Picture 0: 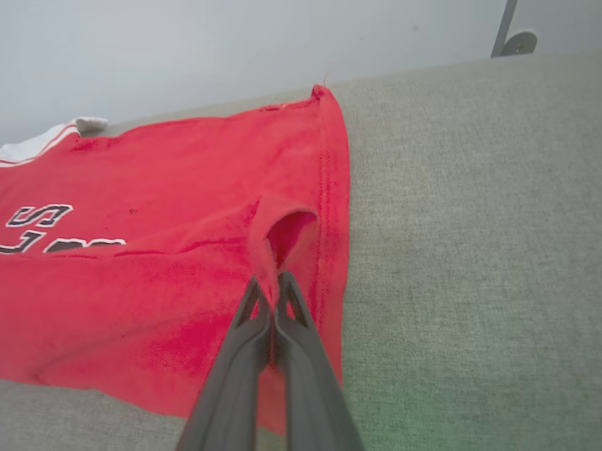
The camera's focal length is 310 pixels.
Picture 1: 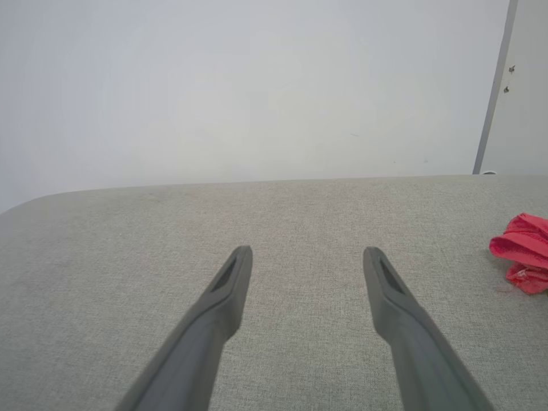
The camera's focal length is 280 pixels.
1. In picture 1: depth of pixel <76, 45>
61.5 centimeters.
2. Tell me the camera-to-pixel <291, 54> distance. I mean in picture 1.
53.1 centimeters.
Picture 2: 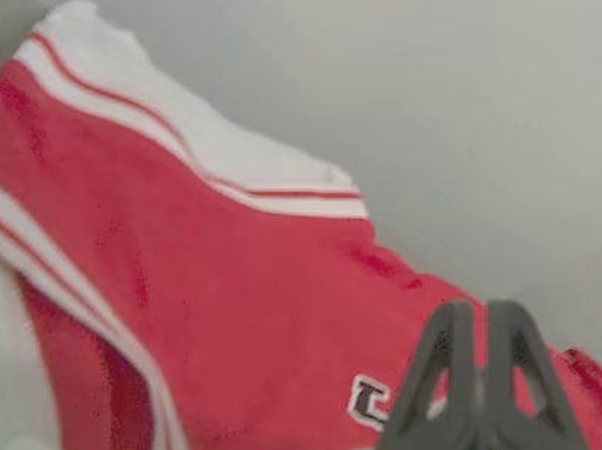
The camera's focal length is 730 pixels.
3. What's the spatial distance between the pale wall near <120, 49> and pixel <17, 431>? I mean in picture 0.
45.7 centimeters.
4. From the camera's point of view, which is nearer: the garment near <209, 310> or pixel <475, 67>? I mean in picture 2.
The garment near <209, 310>.
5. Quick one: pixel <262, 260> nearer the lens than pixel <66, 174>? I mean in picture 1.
Yes.
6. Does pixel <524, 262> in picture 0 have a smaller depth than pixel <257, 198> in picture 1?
Yes.
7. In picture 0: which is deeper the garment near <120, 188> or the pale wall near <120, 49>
The pale wall.
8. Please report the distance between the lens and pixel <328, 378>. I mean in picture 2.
29.4 centimeters.
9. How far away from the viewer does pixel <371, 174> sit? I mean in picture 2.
59.7 centimeters.
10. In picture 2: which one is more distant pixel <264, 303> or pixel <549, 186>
Pixel <549, 186>.
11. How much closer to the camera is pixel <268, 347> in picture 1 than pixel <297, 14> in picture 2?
26.0 centimeters.
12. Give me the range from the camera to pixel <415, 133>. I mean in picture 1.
55.2 centimeters.
